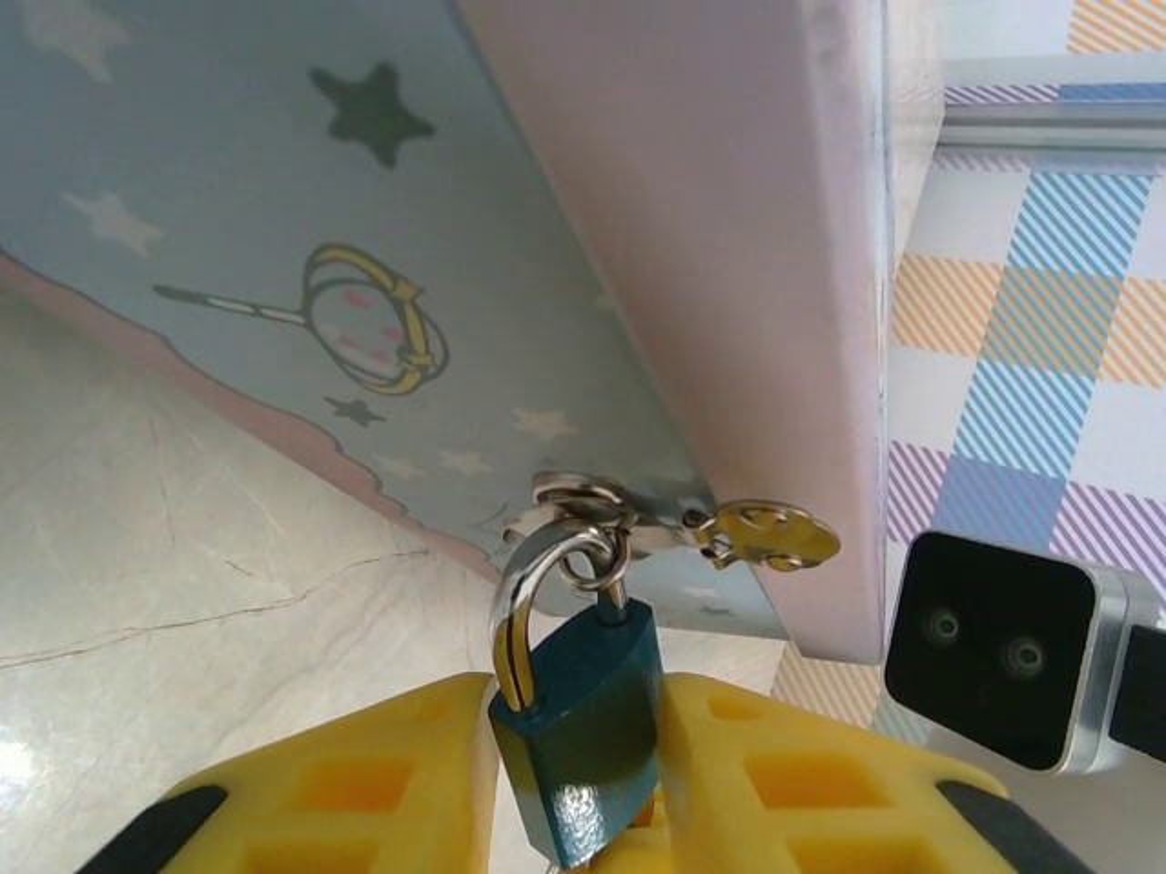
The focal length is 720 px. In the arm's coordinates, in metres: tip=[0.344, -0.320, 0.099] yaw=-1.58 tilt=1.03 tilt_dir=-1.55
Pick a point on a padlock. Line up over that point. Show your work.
Padlock: pixel (572, 709)
Spot straight below the gripper: (578, 709)
Error right in the picture ≈ -0.006 m
Error up in the picture ≈ 0.007 m
Picture right, in the arm's axes = (cos(yaw), sin(yaw)) = (cos(-1.58), sin(-1.58)) = (-0.009, -1.000)
Picture up, in the arm's axes = (-sin(yaw), cos(yaw)) = (1.000, -0.009)
Move = error right * picture right + error up * picture up = -0.006 * (-0.009, -1.000) + 0.007 * (1.000, -0.009) = (0.007, 0.006) m
Target = tip + move = (0.344, -0.320) + (0.007, 0.006) = (0.351, -0.314) m
Length of the move = sqrt(0.007^2 + 0.006^2) = 0.009 m
Lined up to begin with (within 0.02 m)? 0.009 < 0.02, so yes
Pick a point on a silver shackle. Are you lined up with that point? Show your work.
Silver shackle: pixel (560, 538)
Spot straight below the gripper: (578, 709)
Error right in the picture ≈ 0.002 m
Error up in the picture ≈ 0.024 m
Picture right, in the arm's axes = (cos(yaw), sin(yaw)) = (cos(-1.58), sin(-1.58)) = (-0.009, -1.000)
Picture up, in the arm's axes = (-sin(yaw), cos(yaw)) = (1.000, -0.009)
Move = error right * picture right + error up * picture up = 0.002 * (-0.009, -1.000) + 0.024 * (1.000, -0.009) = (0.024, -0.002) m
Target = tip + move = (0.344, -0.320) + (0.024, -0.002) = (0.368, -0.322) m
Length of the move = sqrt(0.024^2 + (-0.002)^2) = 0.024 m
Lined up (within 0.02 m)? 0.024 >= 0.02, so no
